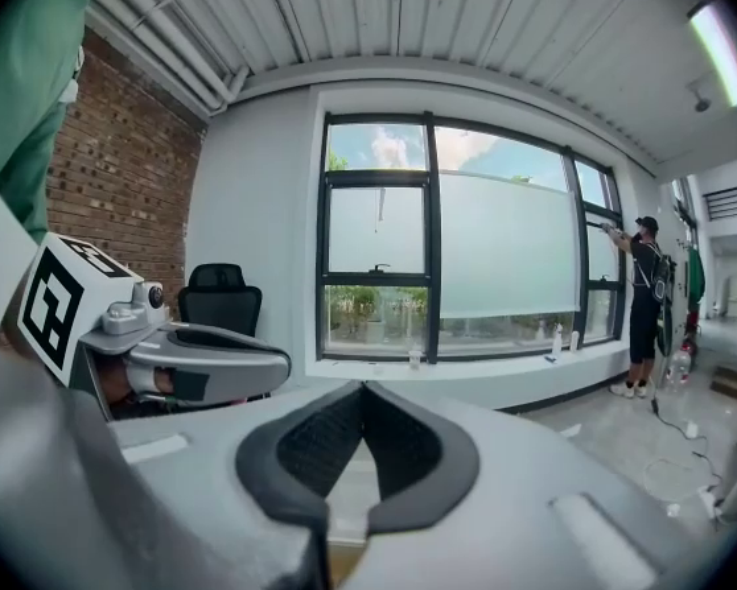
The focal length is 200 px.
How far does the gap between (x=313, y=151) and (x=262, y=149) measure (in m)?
0.42

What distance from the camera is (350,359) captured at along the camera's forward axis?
1569mm

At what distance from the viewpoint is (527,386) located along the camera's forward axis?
1242 mm

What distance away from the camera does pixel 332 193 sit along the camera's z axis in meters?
1.49

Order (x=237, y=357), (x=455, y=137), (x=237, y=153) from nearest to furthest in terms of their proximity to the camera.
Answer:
(x=237, y=357) → (x=237, y=153) → (x=455, y=137)

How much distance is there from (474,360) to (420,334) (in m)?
0.52

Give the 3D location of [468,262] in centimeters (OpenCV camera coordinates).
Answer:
(80.8, -26.2, 149.8)

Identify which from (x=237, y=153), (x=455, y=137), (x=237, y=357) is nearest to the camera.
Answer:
(x=237, y=357)

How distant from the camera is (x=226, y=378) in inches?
4.04

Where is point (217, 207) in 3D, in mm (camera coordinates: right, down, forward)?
(-1189, -673, 1252)

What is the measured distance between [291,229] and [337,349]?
3.308 feet

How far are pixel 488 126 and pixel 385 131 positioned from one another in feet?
3.32

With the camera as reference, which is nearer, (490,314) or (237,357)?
(237,357)

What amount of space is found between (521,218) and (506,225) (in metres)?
0.19

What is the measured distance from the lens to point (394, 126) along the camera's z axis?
1.43 meters

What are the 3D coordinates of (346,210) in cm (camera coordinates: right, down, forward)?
(-17.4, -67.5, 150.0)

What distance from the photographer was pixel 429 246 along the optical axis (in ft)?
4.79

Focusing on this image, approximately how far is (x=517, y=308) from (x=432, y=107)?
191.1 centimetres

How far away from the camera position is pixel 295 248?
1.25m

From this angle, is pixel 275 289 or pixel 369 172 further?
pixel 369 172

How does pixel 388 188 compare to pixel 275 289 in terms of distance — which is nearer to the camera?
pixel 275 289

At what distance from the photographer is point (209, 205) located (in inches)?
49.35

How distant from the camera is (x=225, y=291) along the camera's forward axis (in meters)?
1.05
